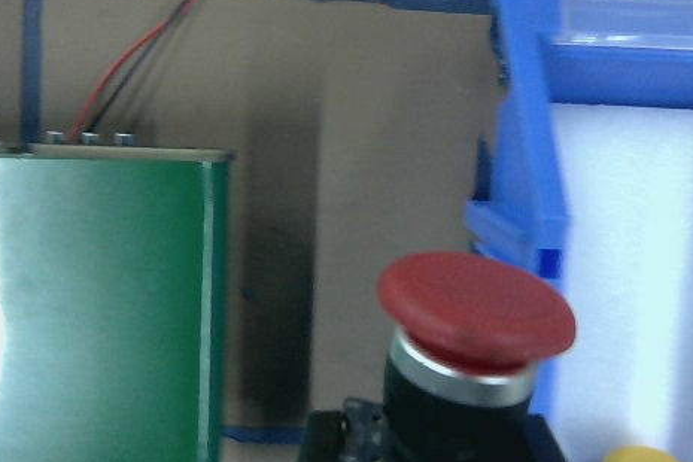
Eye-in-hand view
The red-capped button has a width of 0.040 m.
In camera coordinates, the red-capped button has a depth of 0.136 m.
